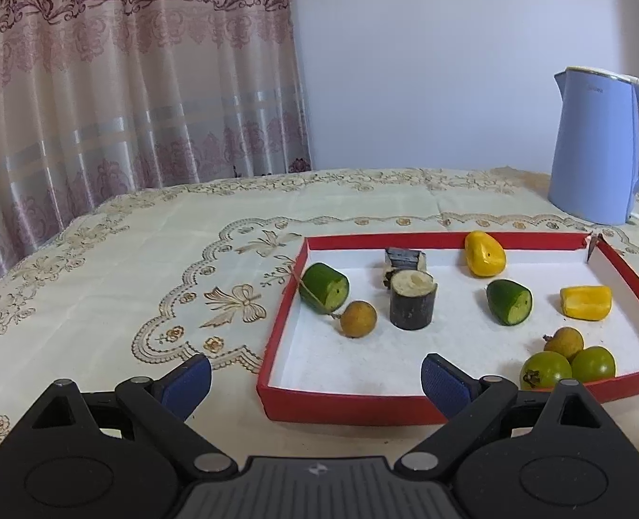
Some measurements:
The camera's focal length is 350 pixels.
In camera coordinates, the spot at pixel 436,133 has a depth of 112.9 centimeters.
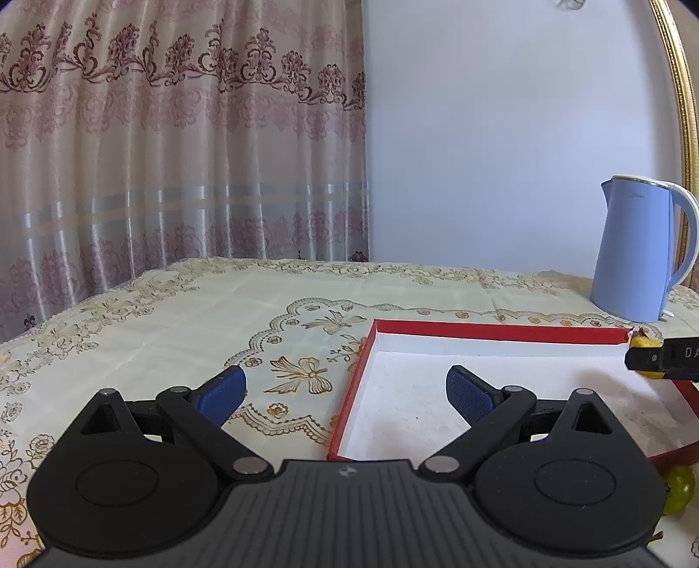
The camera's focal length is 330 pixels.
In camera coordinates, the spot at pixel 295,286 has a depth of 54.3 centimeters.
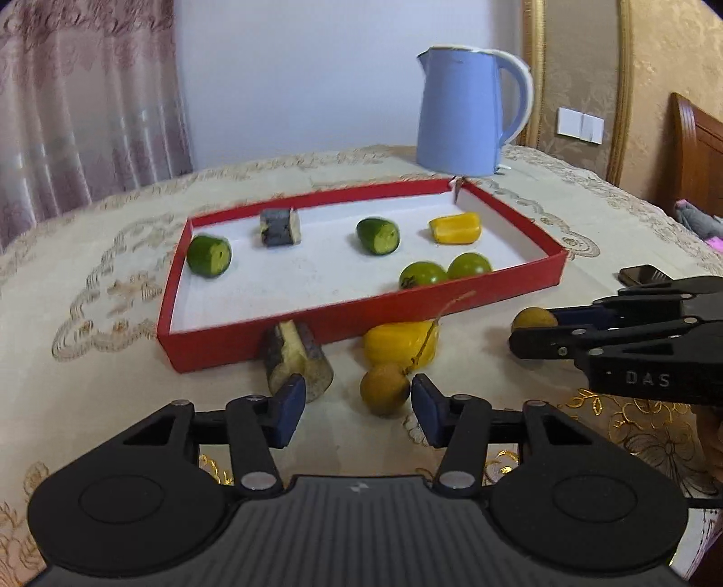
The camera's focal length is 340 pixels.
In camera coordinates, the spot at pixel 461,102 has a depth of 46.6 centimeters.
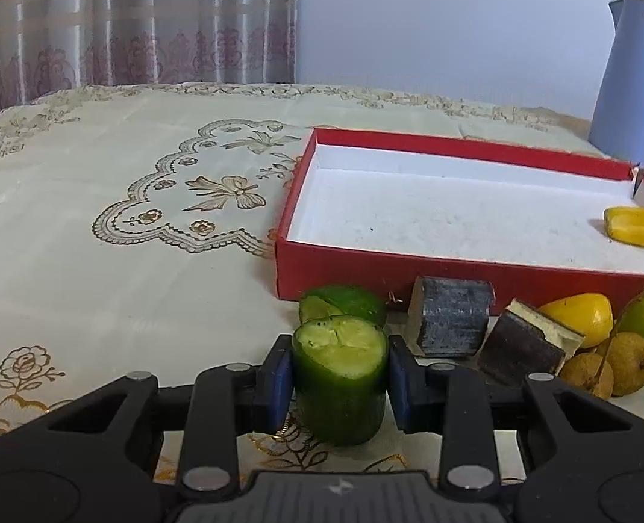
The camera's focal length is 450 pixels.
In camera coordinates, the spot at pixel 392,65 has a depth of 123.0 centimeters.
